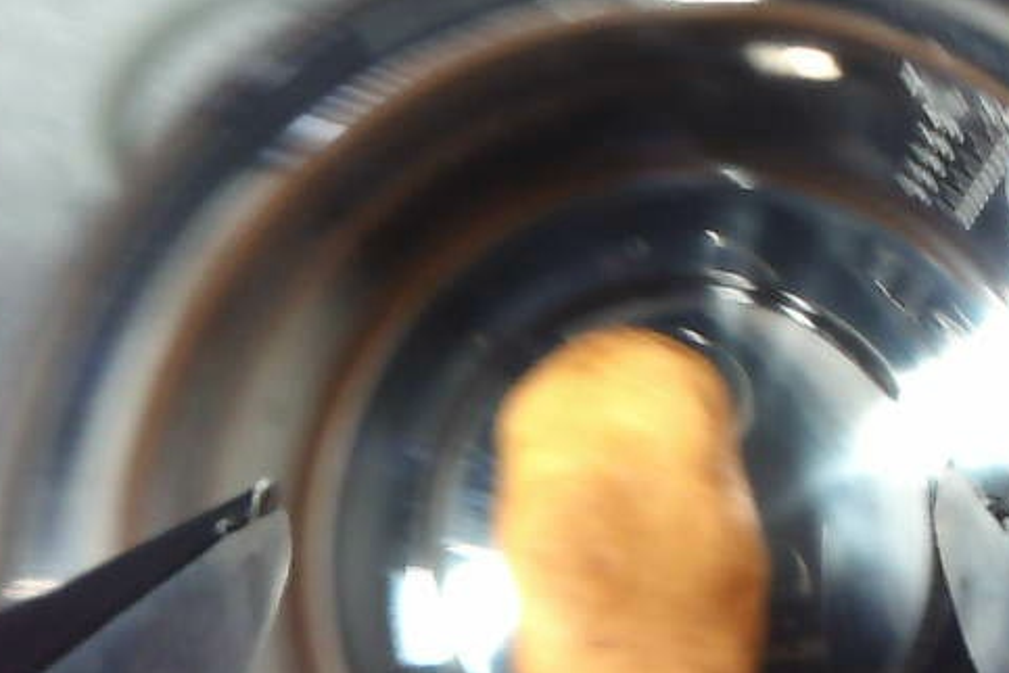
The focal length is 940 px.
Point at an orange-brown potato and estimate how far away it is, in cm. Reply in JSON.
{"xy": [629, 534], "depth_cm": 18.4}
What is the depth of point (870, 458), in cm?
25.8
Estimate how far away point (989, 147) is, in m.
0.189
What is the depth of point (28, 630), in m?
0.087
